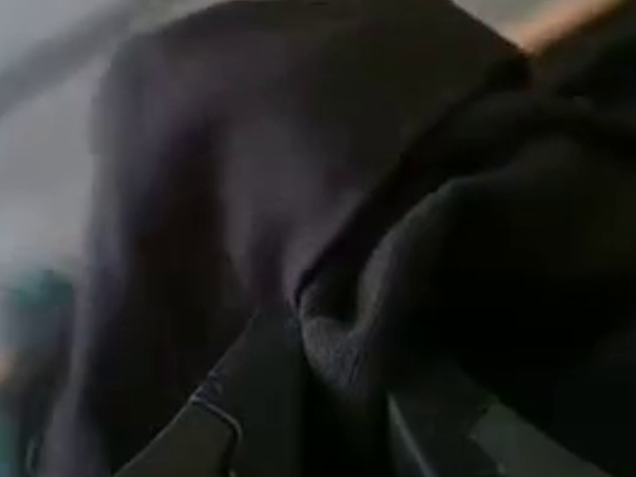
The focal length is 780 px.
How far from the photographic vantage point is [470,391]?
0.263 feet

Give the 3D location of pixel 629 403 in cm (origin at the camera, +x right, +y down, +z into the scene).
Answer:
(9.2, 4.9, 24.1)

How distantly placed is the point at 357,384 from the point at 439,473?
2.1 cm

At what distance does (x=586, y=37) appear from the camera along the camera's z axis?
295 mm

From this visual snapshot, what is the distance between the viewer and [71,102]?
1.629 meters

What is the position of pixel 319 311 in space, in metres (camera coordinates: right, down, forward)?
(0.000, 0.010, 0.104)

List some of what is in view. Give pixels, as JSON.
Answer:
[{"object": "black towel", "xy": [391, 203]}]

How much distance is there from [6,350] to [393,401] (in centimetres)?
25.1

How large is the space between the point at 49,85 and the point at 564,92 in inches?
61.84

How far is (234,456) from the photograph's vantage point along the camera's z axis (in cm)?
6.4

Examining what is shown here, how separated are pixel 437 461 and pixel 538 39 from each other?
262mm

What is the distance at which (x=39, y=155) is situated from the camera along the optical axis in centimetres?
157.1

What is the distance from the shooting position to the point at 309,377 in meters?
0.086

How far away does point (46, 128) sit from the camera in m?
1.610

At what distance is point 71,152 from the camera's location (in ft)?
5.094
